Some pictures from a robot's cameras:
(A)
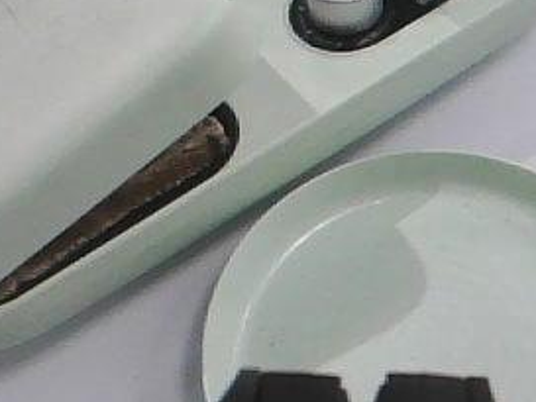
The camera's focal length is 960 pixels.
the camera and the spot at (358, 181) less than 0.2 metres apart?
No.
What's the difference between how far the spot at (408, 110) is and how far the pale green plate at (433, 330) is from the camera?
About 0.07 metres.
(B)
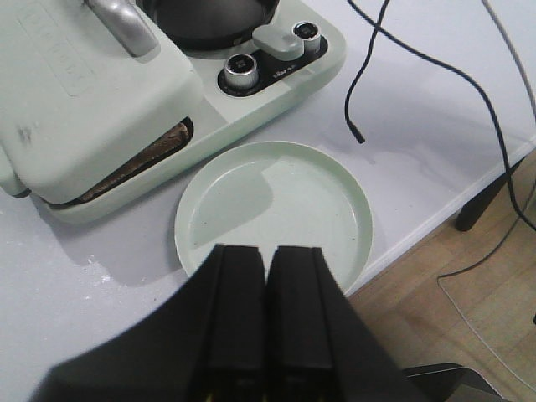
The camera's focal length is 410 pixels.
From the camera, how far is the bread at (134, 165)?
About 0.36 metres.
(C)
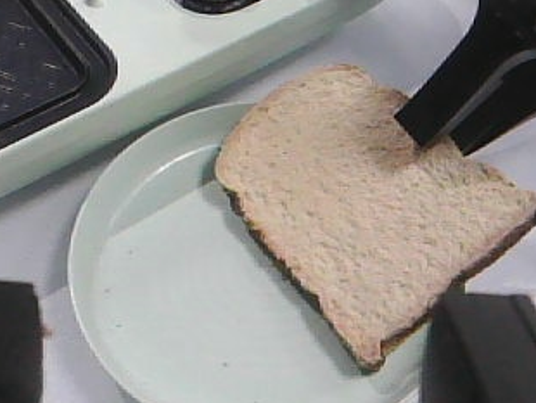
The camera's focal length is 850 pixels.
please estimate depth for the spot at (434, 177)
About 0.40 metres.
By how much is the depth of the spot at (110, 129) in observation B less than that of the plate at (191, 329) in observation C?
0.07 metres.
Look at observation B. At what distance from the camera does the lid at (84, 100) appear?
About 0.33 metres.
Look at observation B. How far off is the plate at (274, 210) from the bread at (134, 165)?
About 0.14 metres.
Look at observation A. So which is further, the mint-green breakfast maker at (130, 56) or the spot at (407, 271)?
The spot at (407, 271).
